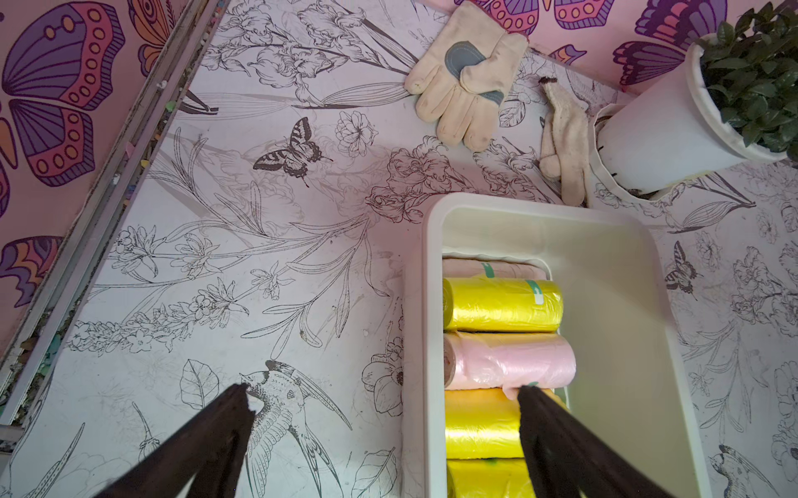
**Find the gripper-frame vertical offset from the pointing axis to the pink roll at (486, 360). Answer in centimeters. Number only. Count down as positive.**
10.7

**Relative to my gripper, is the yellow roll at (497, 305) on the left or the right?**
right

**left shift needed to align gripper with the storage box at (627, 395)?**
no

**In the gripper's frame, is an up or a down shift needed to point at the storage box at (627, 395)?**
down

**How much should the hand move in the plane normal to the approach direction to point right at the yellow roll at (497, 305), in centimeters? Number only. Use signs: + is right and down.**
10.4, 7.8

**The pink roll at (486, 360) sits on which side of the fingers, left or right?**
right

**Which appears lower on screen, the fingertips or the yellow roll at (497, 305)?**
the fingertips

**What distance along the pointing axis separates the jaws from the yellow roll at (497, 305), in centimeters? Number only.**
14.7

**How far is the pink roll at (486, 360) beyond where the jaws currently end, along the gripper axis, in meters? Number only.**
0.112

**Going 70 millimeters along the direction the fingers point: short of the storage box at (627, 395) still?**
yes

